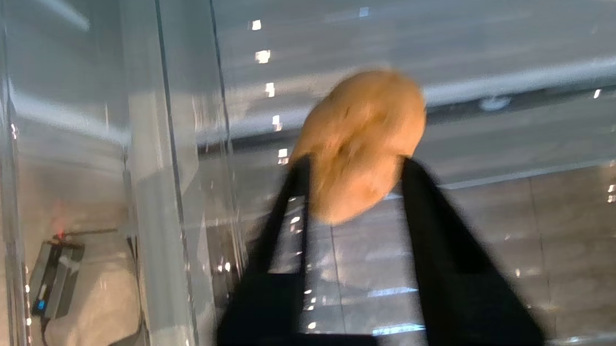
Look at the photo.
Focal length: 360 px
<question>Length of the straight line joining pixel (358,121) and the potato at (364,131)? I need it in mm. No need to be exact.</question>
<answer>6</answer>
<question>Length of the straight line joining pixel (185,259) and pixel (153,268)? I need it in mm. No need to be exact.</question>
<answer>17</answer>
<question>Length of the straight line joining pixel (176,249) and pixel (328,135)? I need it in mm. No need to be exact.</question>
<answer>106</answer>
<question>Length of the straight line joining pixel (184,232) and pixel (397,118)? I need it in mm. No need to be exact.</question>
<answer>132</answer>
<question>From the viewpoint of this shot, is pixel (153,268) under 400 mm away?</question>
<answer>yes</answer>
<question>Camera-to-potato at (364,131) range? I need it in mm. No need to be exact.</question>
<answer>184</answer>
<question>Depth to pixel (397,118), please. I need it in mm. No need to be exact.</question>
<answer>180</answer>
